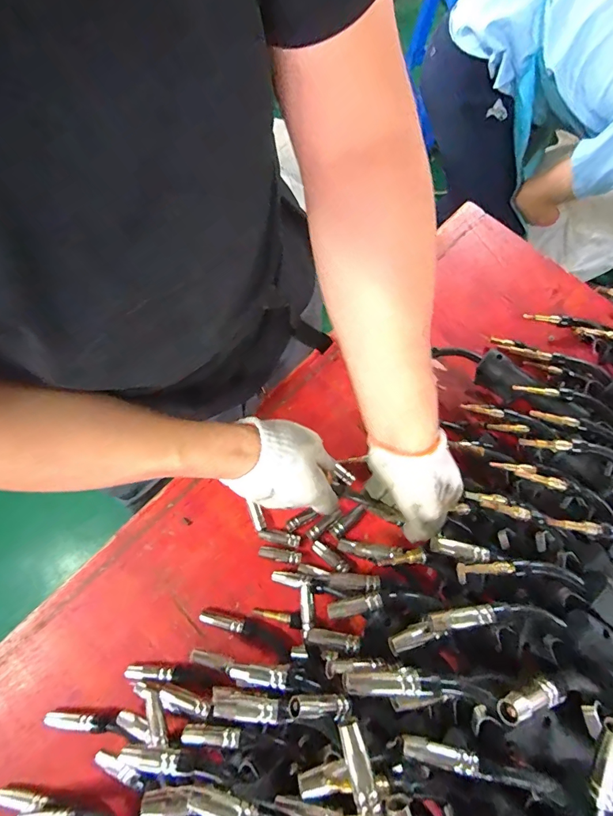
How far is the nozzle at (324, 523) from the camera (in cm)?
53.4
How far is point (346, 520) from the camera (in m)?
0.531
